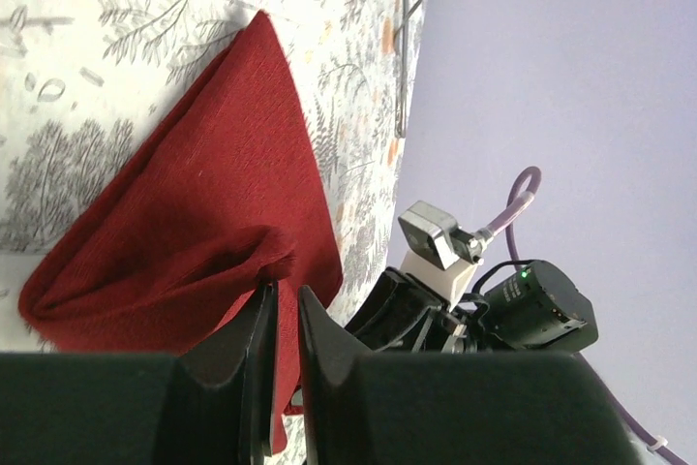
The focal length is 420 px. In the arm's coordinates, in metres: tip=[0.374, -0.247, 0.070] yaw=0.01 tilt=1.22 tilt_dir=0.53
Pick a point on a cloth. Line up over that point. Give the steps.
Cloth: at (207, 222)
Where the gripper would land: (208, 273)
Error right in the image ≈ 0.022 m
Error up in the image ≈ 0.011 m
Image right, in the arm's axes = (cos(yaw), sin(yaw)) = (cos(0.01), sin(0.01)) = (1.000, 0.010)
Image up, in the arm's axes = (-sin(yaw), cos(yaw)) = (-0.010, 1.000)
Move = error right × image right + error up × image up = 0.022 × (1.000, 0.010) + 0.011 × (-0.010, 1.000) = (0.022, 0.011) m
Goal = tip + move = (0.374, -0.247) + (0.022, 0.011) = (0.396, -0.236) m
Length of the move = √(0.022² + 0.011²) = 0.025 m
Lined up before the move (within 0.02 m)? 0.025 ≥ 0.02, so no
